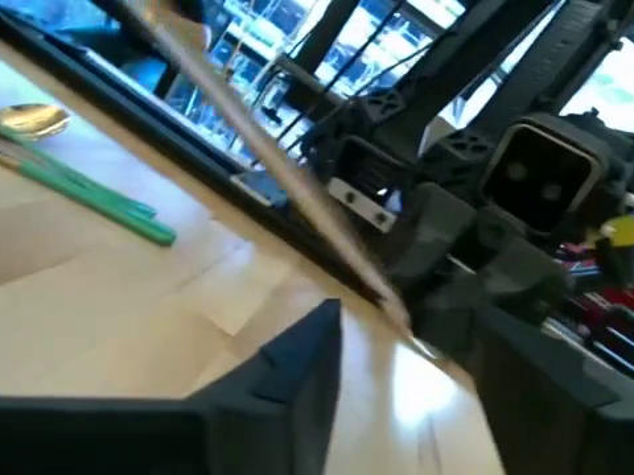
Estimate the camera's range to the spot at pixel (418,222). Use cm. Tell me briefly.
The depth is 18.1 cm.
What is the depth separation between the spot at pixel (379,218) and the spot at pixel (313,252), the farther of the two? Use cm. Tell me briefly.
23.3 cm behind.
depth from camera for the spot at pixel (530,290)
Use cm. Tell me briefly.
It's roughly 16.0 cm from the lens.
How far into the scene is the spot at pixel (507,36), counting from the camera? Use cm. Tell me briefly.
It's roughly 34.7 cm from the lens.
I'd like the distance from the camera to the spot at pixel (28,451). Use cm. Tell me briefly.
I'd estimate 3.9 cm.
